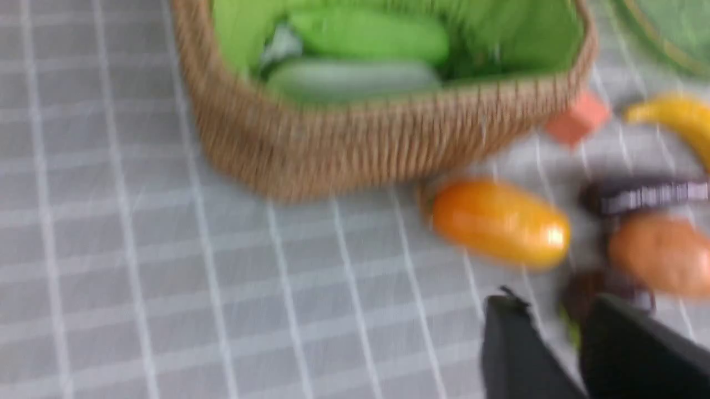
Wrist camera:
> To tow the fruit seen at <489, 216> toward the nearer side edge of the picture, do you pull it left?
No.
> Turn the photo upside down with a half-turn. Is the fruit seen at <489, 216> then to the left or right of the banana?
Right.
